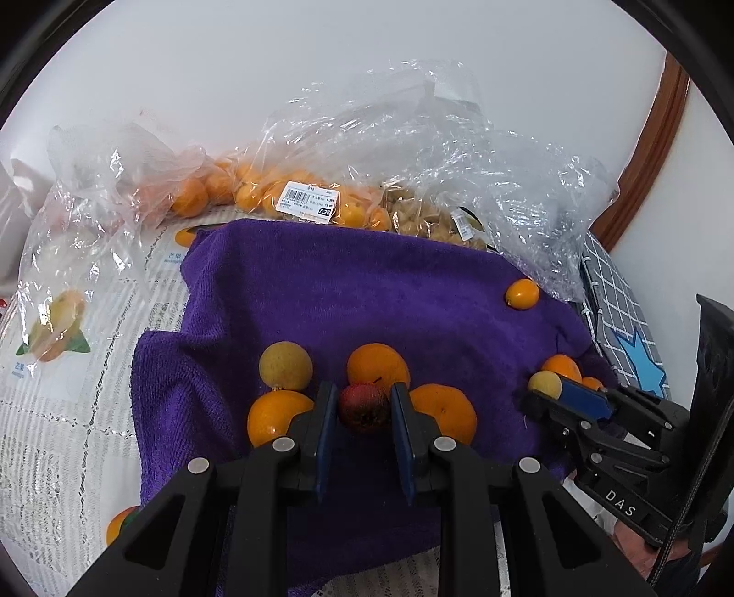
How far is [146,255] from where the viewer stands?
0.600ft

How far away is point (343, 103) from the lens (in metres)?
0.255

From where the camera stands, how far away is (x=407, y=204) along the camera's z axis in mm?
296

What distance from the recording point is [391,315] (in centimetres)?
20.8

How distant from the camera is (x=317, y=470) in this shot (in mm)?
71

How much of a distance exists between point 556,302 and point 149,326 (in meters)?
0.366

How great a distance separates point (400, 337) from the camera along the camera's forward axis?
196mm

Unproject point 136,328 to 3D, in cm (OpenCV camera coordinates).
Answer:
(-15.0, 0.7, 14.3)

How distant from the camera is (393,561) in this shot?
3.16 inches

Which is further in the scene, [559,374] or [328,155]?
[328,155]

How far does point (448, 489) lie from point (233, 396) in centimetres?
10.2

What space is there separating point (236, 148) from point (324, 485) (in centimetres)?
34.3

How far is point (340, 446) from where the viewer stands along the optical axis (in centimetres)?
13.1

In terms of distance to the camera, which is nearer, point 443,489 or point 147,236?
point 443,489

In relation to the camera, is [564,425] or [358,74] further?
[358,74]

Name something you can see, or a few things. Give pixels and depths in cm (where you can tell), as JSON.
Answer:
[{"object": "small red fruit", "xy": [364, 407], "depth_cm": 11.2}, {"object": "oranges", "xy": [377, 366], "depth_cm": 14.1}, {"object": "printed cloth", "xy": [69, 413]}, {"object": "purple towel", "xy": [367, 285], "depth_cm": 22.4}]

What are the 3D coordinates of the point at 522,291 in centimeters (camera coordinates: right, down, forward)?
(16.1, -2.7, 25.4)

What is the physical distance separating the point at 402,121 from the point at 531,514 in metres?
0.362
